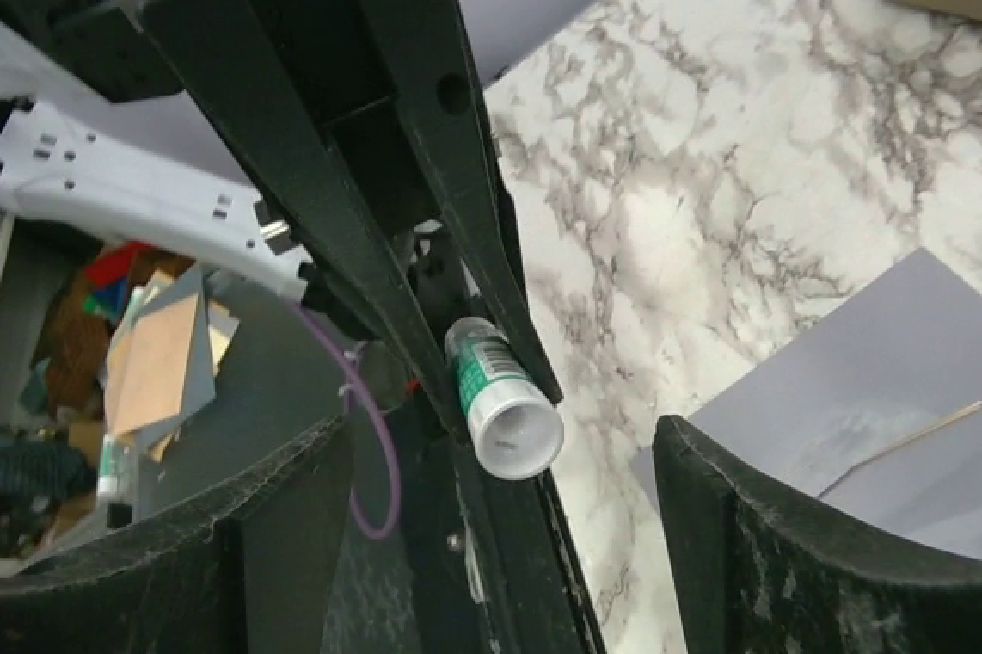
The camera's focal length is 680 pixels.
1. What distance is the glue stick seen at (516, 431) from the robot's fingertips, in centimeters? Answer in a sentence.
From the end effector fingertips to the glue stick seen at (516, 431) it is 0.3 cm.
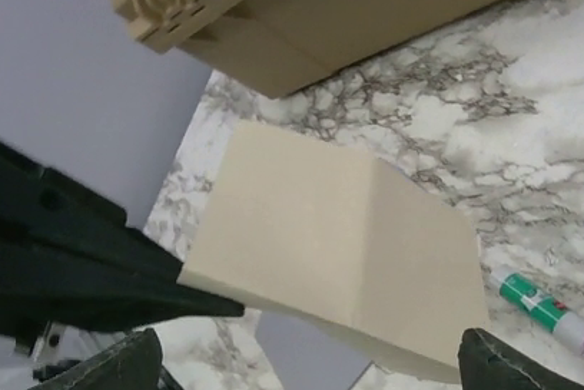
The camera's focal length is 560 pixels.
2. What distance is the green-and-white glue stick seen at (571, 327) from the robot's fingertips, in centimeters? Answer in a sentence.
From the end effector fingertips to the green-and-white glue stick seen at (571, 327) it is 24.4 cm.
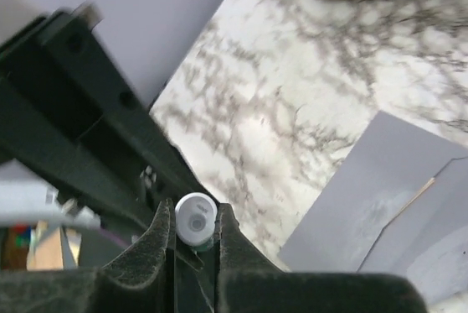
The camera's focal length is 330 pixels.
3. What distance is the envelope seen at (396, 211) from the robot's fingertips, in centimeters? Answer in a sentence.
From the end effector fingertips to the envelope seen at (396, 211) it is 28.2 cm.
